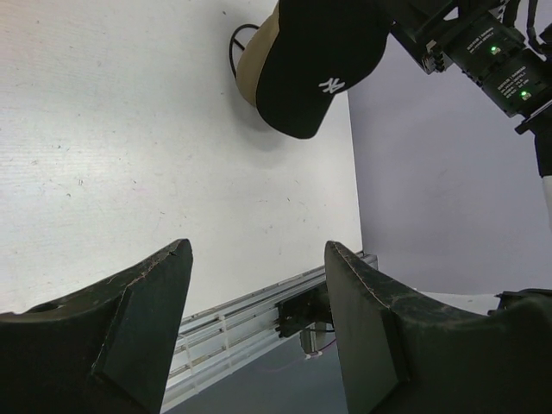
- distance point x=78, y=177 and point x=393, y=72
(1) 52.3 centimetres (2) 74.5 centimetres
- 2
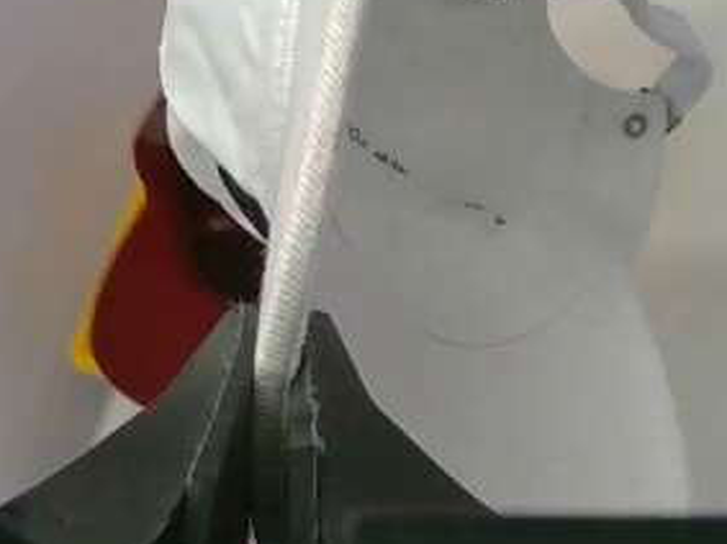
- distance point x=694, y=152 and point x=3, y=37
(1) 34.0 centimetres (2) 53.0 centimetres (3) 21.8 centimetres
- 2
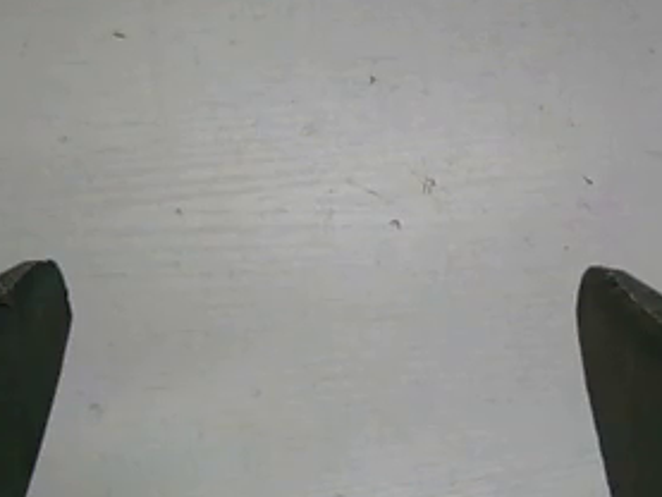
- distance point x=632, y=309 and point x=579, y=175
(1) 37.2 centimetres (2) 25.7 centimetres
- 2
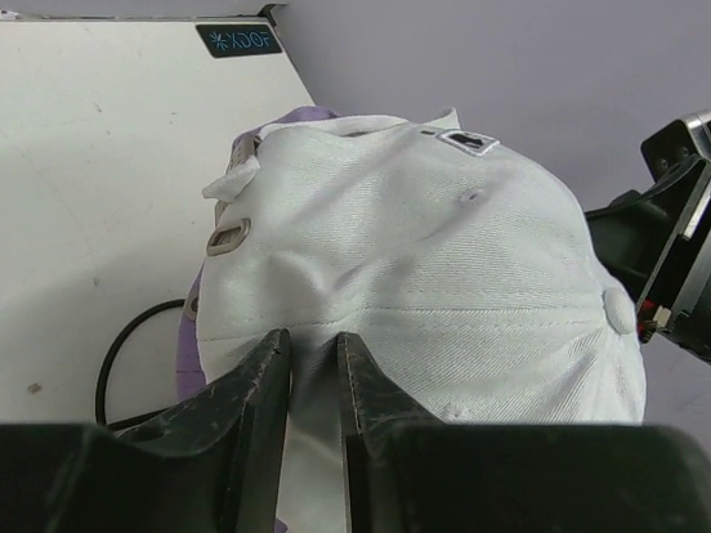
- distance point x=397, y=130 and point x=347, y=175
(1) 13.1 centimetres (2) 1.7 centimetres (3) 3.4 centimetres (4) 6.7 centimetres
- 3
